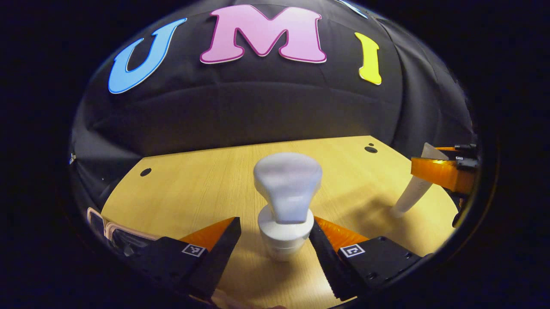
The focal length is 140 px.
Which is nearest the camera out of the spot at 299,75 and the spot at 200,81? the spot at 200,81
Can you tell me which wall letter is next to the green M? The M is pink, with a blue U to its left and a yellow I to its right.
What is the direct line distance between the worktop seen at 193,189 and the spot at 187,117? about 22.0 cm
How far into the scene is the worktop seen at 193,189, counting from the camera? about 25.2 cm
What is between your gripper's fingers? A white object with a rounded, paddle-like top and a round base is between the fingers.
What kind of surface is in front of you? It's a light wood-look table with a dark cloth backdrop behind it.
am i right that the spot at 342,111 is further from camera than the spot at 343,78 yep
